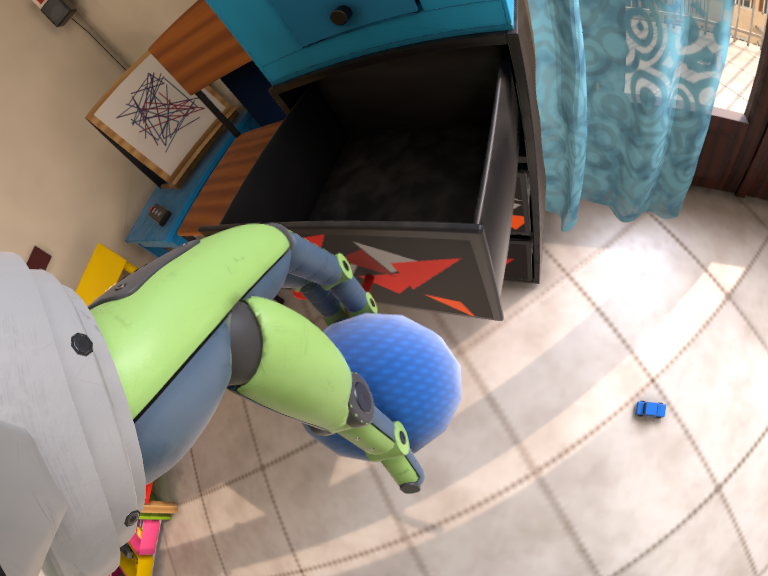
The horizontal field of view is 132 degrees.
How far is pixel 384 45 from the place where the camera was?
0.34m

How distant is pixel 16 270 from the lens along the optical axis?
0.092 ft

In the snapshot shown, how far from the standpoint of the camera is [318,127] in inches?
20.64

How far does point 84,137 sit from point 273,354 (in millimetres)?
1350

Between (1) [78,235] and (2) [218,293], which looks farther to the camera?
(1) [78,235]

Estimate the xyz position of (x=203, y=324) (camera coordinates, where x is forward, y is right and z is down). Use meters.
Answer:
(0.063, -0.038, 0.008)

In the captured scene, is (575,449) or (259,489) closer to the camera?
(575,449)

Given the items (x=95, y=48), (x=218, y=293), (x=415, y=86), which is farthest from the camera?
(x=95, y=48)

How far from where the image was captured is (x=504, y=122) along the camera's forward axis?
12.52 inches

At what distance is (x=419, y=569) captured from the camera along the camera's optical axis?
57.3 cm

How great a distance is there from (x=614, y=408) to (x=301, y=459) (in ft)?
2.60

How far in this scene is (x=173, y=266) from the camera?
0.227 ft

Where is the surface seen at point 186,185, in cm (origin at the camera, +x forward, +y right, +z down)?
(87.2, -60.8, -31.6)

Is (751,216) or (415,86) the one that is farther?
(751,216)

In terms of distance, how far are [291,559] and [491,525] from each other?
551 millimetres

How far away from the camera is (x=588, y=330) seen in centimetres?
67.2

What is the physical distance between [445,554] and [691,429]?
0.62 meters

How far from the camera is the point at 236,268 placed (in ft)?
0.27

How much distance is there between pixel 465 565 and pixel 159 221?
118.4 cm

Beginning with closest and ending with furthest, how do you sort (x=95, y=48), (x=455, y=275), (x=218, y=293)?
(x=218, y=293)
(x=455, y=275)
(x=95, y=48)

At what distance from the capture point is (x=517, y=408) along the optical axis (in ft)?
2.19

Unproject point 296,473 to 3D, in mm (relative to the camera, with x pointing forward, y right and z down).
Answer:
(800, -241, 510)

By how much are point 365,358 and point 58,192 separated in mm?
1283
